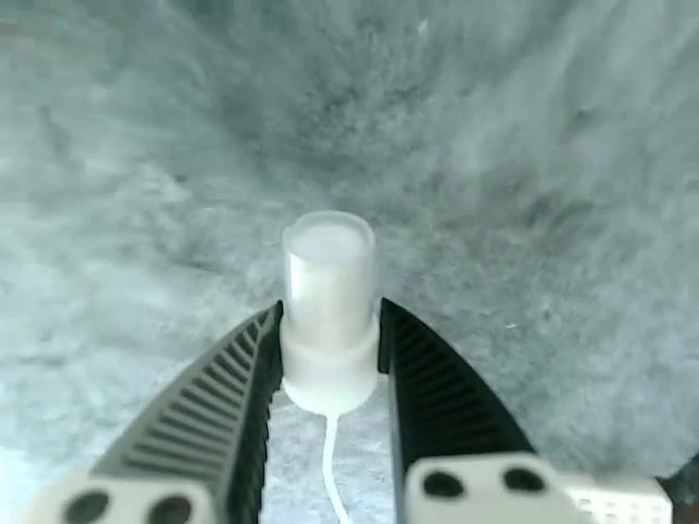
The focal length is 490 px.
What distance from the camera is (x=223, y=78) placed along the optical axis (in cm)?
14.1

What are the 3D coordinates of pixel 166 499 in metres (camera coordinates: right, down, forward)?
(-0.026, 0.034, 0.072)

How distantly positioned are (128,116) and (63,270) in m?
0.062

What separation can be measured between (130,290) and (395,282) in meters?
0.094

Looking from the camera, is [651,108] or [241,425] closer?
[241,425]

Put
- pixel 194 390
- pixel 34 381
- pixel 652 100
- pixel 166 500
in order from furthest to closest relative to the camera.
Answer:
1. pixel 34 381
2. pixel 652 100
3. pixel 194 390
4. pixel 166 500

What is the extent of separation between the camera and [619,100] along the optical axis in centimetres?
14.4

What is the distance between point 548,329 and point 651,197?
0.057 m

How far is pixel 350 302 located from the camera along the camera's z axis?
0.370 feet

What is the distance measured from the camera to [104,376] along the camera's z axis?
0.193 metres

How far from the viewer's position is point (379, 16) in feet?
0.439

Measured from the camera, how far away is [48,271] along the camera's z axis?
0.172 metres

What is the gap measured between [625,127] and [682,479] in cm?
16.6

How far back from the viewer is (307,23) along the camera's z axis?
13.5 cm

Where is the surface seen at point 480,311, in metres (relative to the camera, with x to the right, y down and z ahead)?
(0.048, 0.018, 0.179)

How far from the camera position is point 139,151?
0.497ft

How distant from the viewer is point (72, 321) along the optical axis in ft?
0.595

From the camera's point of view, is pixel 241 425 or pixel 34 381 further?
pixel 34 381

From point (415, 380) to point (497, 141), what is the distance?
0.271ft

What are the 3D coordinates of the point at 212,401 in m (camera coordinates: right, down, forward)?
(-0.026, 0.027, 0.096)

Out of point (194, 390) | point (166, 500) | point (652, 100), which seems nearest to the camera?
point (166, 500)

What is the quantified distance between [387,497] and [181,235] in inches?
5.95
